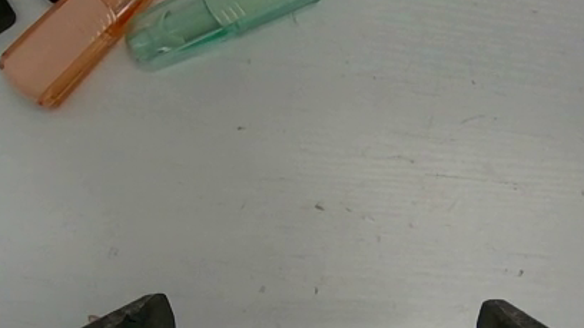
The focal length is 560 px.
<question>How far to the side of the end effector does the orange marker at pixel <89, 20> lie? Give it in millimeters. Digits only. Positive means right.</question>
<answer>-96</answer>
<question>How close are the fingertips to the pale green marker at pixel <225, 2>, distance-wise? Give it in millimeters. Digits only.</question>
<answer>144</answer>
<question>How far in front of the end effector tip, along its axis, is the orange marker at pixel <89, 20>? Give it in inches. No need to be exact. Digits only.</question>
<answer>5</answer>
